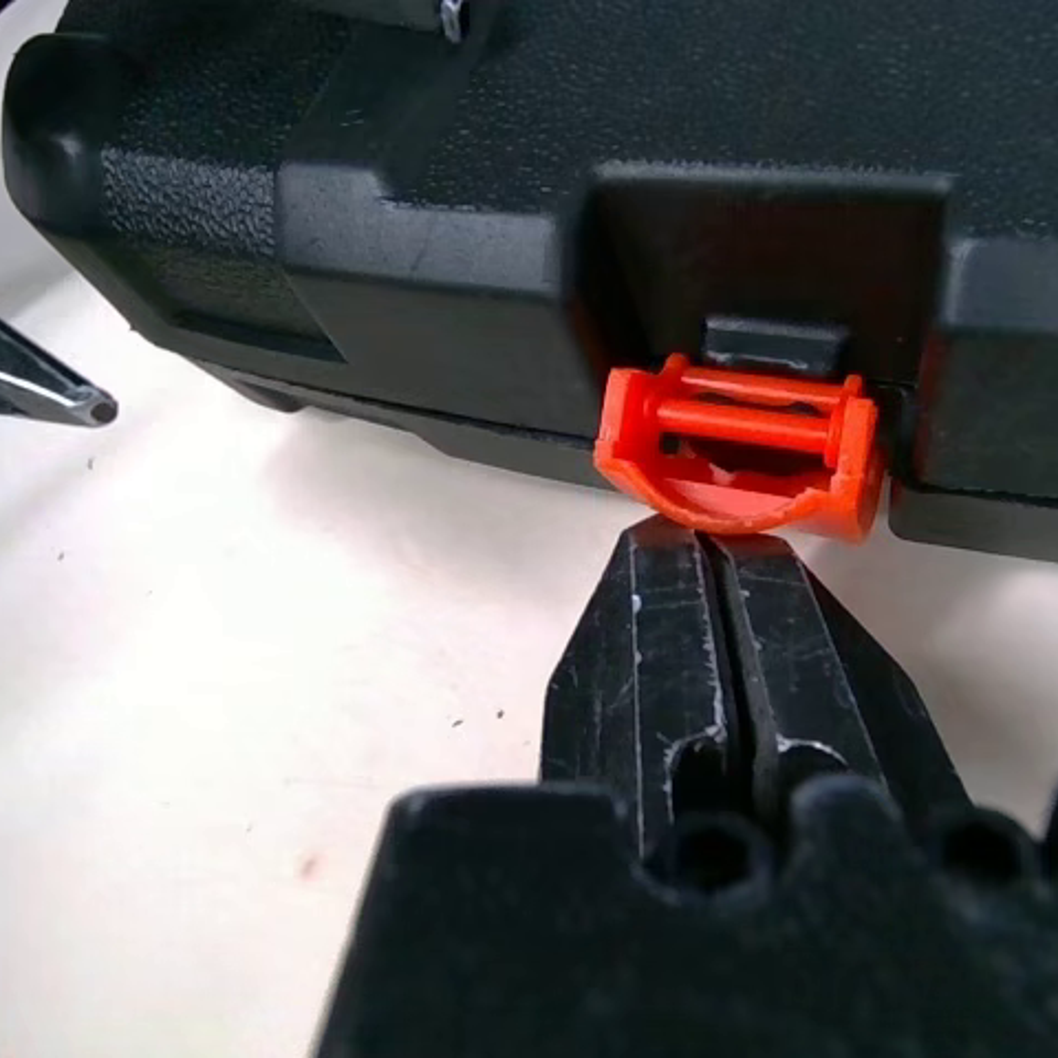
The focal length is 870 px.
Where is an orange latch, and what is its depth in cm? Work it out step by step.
Position in the image: (743, 446)
Edges: (729, 534), (749, 372)
Size in pixels = √((749 − 729)² + (534 − 372)²) = 163 px
Actual size ≈ 1.8 cm
Depth = focal length × actual size ÷ size in pixels = 870 × 1.8 ÷ 163 = 9.6 cm
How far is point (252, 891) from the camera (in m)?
0.13
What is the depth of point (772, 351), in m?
0.09
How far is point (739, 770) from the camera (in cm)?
6.6
